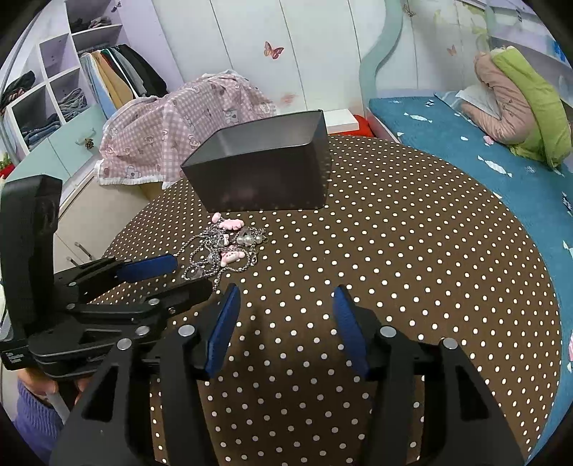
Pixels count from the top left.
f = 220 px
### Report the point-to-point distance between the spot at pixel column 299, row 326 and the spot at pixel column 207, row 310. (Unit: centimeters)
7.0 cm.

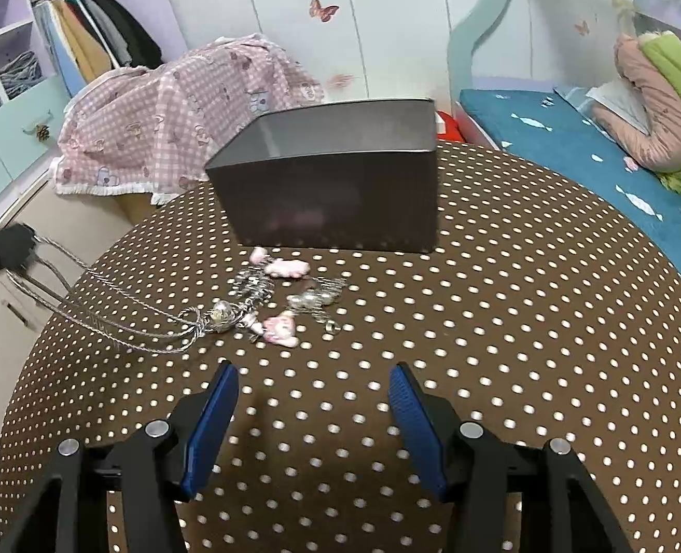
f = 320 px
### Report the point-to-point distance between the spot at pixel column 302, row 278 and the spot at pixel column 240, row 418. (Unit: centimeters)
9.2 cm.

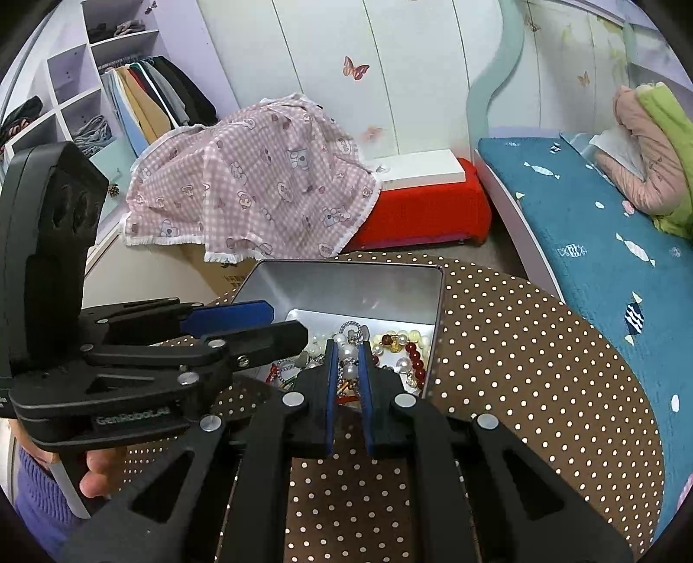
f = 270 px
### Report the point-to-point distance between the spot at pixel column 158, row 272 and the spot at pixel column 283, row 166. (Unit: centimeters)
60.9 cm.

